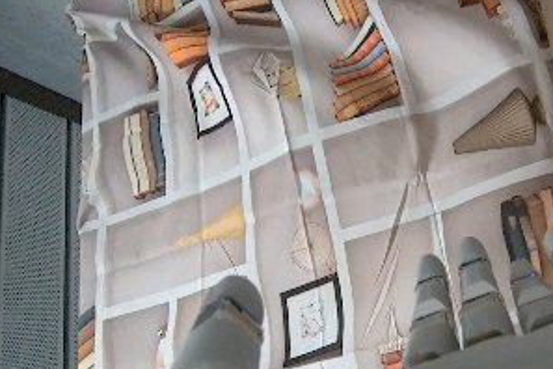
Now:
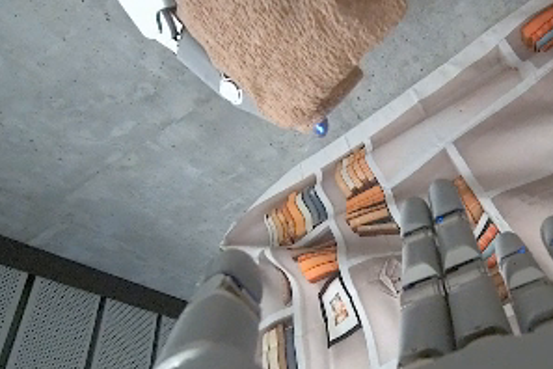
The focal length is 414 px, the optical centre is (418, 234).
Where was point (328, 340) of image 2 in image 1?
[197, 130]
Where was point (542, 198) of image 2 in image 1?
[428, 9]
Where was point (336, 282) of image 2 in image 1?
[205, 69]
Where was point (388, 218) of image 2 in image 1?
[268, 7]
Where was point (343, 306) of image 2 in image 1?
[214, 96]
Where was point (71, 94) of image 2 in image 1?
out of view
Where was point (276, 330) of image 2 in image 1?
[139, 115]
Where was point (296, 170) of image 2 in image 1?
out of view
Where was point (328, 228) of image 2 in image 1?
[200, 8]
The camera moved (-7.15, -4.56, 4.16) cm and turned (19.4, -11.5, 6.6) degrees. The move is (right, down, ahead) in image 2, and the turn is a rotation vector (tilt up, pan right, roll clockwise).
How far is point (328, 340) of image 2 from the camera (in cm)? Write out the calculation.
Same point in image 1: (197, 130)
Lens distortion: small, but non-square pixels can throw off triangulation
Depth by eye ≈ 76.7 cm
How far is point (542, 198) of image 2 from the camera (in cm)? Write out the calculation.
Same point in image 1: (428, 9)
Lens distortion: small, but non-square pixels can throw off triangulation
Depth by eye ≈ 67.1 cm
